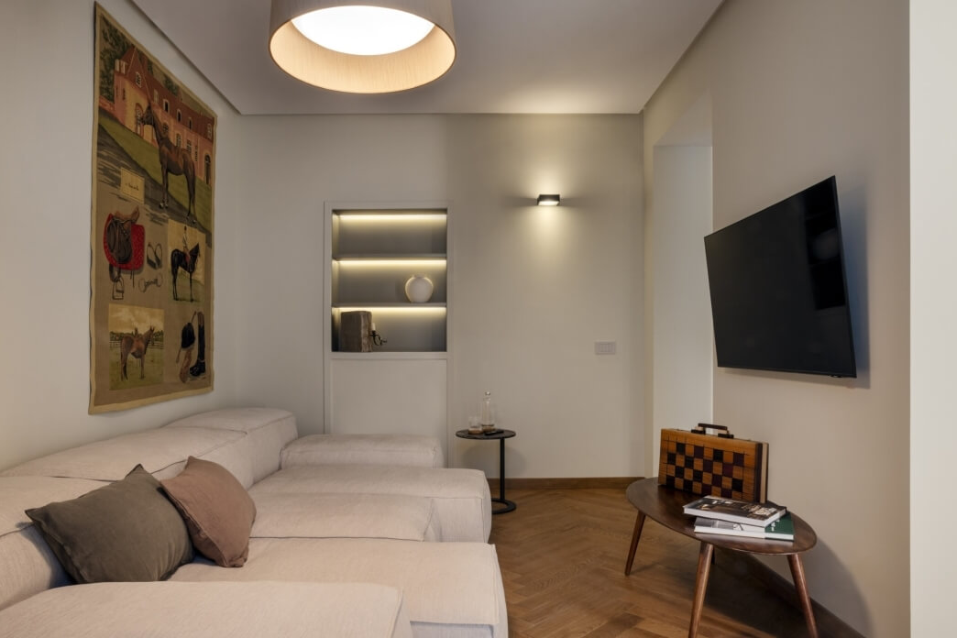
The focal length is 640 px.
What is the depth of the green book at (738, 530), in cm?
229.7
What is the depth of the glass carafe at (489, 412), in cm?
465.2
